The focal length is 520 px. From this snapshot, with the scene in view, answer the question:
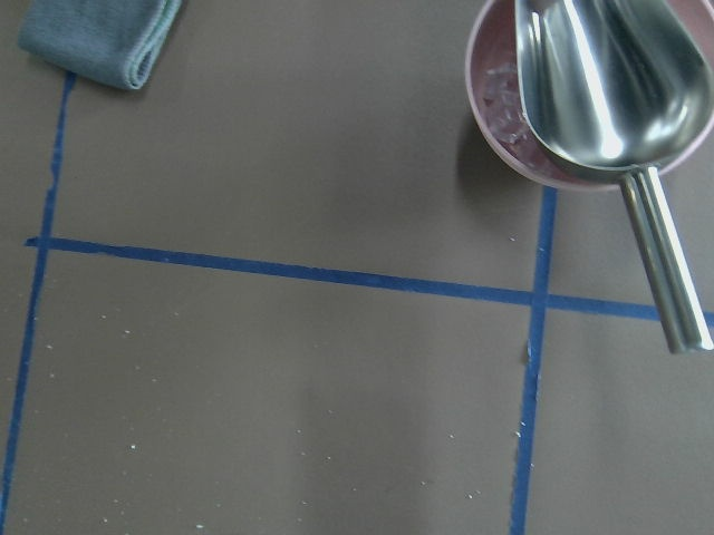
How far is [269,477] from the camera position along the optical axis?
1.273 feet

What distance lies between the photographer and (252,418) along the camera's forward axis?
1.291 feet

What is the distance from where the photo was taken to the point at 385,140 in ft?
1.294

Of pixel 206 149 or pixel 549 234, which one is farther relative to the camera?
pixel 206 149

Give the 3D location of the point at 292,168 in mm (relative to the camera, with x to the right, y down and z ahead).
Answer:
(-51, -76, 404)

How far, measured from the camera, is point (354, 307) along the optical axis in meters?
0.388

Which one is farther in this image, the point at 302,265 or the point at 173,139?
the point at 173,139

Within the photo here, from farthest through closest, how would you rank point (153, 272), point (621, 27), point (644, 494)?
point (153, 272) > point (644, 494) > point (621, 27)

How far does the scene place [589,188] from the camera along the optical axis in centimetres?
30.8

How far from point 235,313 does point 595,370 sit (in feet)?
0.873

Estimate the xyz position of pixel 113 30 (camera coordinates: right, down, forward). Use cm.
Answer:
(-20.0, -19.2, 42.0)

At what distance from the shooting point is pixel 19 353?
0.429 m

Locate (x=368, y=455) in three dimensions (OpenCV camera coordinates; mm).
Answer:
(7, 139, 378)

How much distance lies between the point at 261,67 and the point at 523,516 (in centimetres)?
39.0

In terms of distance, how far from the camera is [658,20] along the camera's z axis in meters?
0.282

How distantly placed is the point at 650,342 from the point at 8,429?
1.651 feet

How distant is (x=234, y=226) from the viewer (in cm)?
40.8

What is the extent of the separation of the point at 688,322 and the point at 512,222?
147 mm

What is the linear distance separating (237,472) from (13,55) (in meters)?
0.408

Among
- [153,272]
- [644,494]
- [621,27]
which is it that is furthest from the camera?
[153,272]

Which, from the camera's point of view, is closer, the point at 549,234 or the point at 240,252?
the point at 549,234

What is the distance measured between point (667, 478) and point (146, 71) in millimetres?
493

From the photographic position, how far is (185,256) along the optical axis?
0.413m
